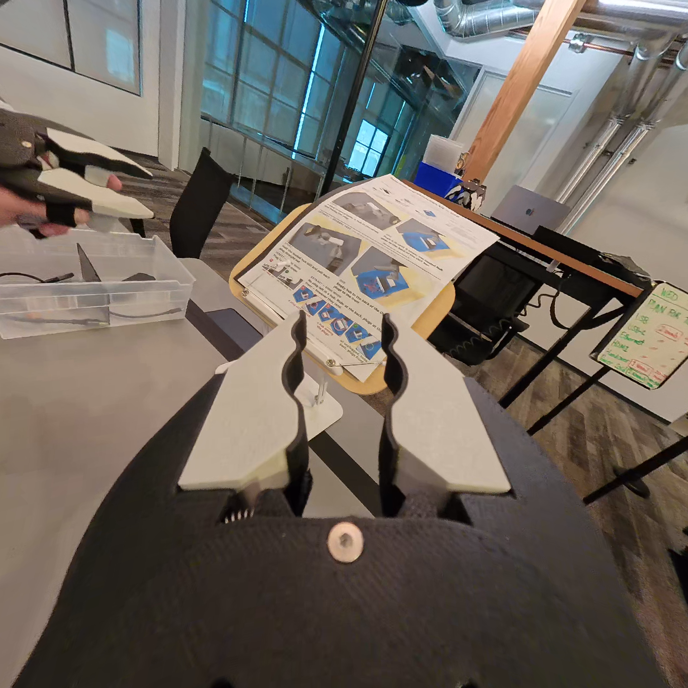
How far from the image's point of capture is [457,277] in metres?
2.090

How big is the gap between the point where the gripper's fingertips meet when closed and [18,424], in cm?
47.8

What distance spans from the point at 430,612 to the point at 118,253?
0.835m

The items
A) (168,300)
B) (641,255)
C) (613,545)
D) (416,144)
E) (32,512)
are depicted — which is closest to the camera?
(32,512)

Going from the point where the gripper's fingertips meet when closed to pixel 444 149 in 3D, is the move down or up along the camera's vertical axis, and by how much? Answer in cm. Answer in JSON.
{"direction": "up", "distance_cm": 90.6}

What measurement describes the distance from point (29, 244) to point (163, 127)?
5179 millimetres

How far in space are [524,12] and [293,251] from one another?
360.1 cm

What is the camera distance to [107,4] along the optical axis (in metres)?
3.366

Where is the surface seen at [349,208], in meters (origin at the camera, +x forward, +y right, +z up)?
(0.531, 0.011, 0.250)

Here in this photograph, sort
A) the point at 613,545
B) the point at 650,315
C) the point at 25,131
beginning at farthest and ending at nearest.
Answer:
the point at 613,545 → the point at 650,315 → the point at 25,131

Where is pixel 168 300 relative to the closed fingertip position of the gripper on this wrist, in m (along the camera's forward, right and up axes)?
(0.426, -0.352, 0.073)

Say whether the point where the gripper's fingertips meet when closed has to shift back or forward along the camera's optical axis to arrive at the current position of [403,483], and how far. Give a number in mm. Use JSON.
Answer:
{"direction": "back", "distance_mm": 80}

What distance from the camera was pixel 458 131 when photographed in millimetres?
3390

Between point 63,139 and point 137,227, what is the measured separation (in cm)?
141.7

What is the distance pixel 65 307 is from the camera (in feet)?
1.572

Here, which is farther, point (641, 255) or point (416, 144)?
point (416, 144)

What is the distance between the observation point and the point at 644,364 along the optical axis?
102.8 cm

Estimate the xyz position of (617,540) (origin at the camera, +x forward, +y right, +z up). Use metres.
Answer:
(1.699, 1.610, -1.155)

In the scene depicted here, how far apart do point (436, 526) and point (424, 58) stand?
5234mm

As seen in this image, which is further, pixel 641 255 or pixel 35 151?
pixel 641 255

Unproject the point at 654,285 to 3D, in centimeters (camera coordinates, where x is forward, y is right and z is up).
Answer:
(98.0, 105.3, 19.9)

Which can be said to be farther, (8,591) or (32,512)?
(32,512)

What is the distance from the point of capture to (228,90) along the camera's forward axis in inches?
182.74

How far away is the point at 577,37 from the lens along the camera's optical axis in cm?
252.1

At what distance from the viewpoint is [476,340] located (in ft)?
5.825

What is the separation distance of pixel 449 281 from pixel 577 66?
3.910 m

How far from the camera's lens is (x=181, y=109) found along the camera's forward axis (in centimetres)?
414.0
